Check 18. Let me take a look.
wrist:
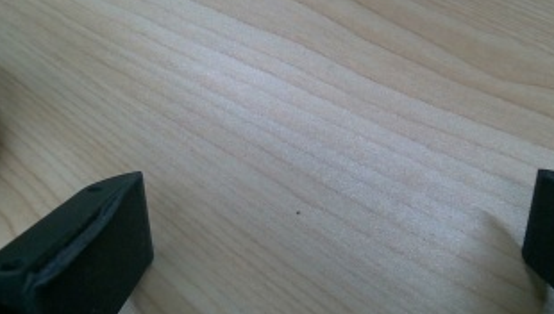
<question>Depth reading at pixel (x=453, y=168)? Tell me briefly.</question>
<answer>124 mm, roughly.</answer>
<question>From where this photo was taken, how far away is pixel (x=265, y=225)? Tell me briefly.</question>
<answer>Looks like 118 mm.</answer>
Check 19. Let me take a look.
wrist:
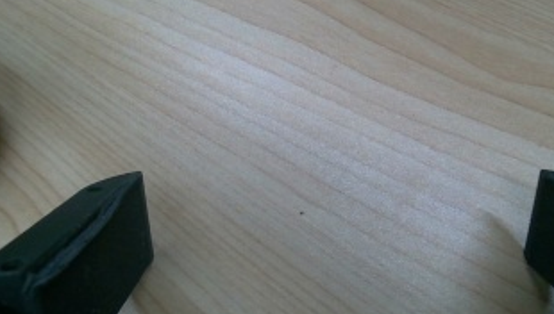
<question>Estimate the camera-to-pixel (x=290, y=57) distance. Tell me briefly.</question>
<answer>147 mm, roughly.</answer>
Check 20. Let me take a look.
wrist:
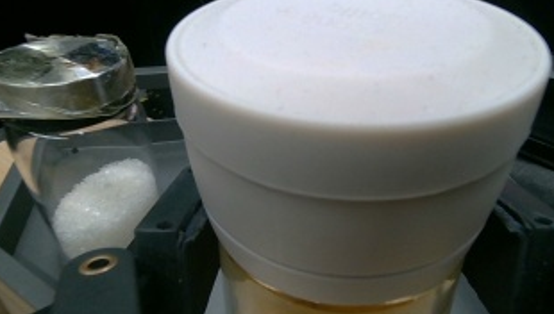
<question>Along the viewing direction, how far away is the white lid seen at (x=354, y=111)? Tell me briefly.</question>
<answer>The depth is 45 mm.</answer>
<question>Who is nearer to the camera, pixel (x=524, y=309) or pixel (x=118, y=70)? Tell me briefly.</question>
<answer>Pretty sure it's pixel (x=524, y=309).</answer>
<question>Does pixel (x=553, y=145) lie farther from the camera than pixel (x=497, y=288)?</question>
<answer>Yes</answer>
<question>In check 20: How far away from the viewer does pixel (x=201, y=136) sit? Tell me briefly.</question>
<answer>Its depth is about 53 mm.</answer>
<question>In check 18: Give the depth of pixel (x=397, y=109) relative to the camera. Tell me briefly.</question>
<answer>135 mm or so.</answer>
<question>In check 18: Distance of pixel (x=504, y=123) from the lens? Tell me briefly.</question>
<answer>Approximately 131 mm.</answer>
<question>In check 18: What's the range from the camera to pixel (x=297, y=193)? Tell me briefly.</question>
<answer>Roughly 122 mm from the viewpoint.</answer>
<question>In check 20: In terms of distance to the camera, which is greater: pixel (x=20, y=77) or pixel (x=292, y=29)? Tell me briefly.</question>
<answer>Farther: pixel (x=20, y=77)</answer>
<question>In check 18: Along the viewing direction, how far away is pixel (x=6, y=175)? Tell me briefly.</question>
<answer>Around 129 mm.</answer>
